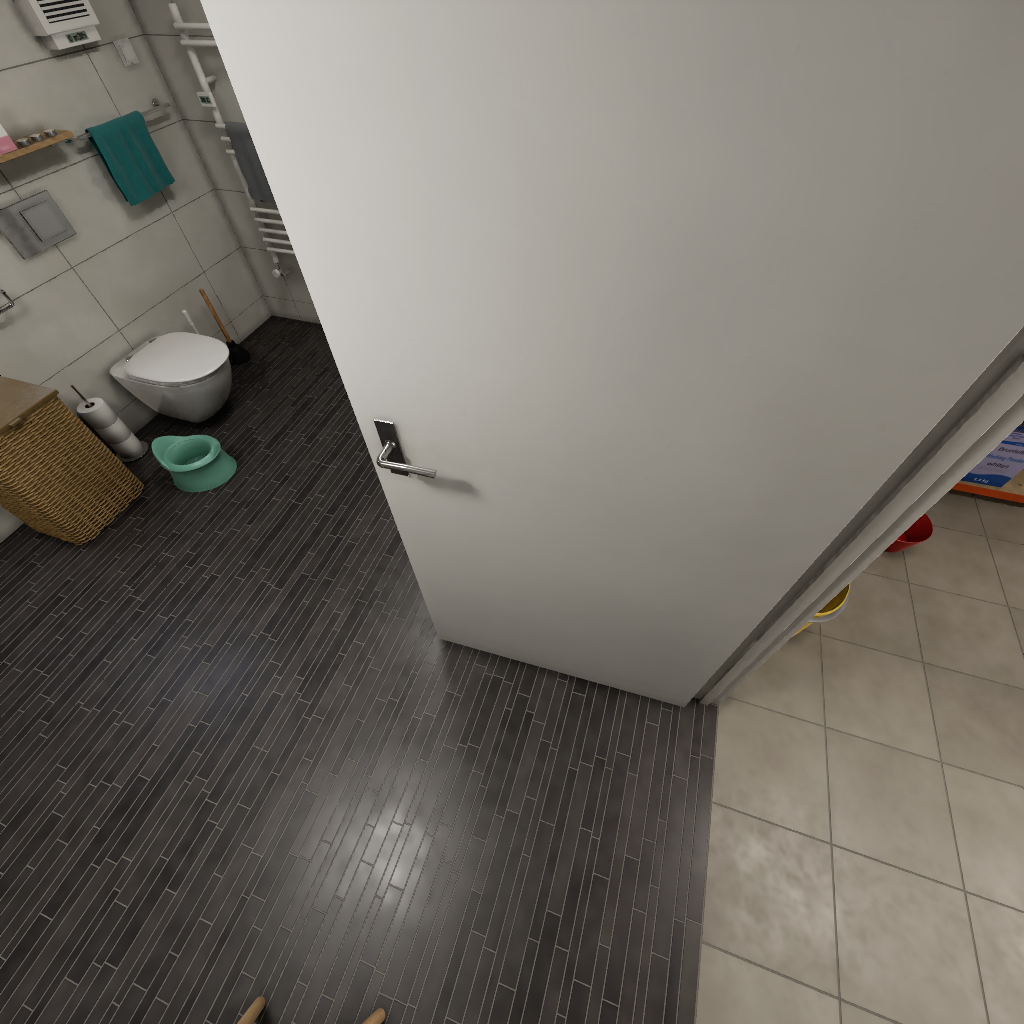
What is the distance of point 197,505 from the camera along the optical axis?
7.224 ft

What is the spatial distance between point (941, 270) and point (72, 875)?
90.59 inches

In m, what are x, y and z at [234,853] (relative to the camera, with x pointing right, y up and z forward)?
(-0.806, -0.992, 1.393)

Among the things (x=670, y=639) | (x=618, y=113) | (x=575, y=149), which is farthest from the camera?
(x=670, y=639)

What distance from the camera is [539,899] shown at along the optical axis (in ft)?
4.30

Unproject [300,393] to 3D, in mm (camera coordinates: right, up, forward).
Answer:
(-1182, 662, 2680)

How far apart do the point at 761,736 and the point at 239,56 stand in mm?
1929

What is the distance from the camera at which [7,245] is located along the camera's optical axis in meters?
1.87

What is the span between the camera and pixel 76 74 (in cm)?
194.2

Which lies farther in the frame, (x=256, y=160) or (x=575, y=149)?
(x=256, y=160)

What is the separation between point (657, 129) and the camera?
1.513 ft

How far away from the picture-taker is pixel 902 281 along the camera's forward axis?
49.9cm

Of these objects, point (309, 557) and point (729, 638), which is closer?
point (729, 638)

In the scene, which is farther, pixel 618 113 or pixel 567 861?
pixel 567 861

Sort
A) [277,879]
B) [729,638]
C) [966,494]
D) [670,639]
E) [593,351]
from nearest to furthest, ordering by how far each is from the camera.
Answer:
[593,351]
[729,638]
[670,639]
[277,879]
[966,494]

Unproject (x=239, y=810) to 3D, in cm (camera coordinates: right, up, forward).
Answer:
(-82.9, -90.8, 145.9)

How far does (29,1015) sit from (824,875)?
209.1 centimetres

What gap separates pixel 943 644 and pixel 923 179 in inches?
74.44

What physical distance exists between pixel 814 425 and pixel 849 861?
1.40 m

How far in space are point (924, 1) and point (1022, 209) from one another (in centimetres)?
20.0

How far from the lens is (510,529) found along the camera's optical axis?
3.512 ft

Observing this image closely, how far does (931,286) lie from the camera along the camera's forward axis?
0.49 m

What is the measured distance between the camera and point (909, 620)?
1.77 metres
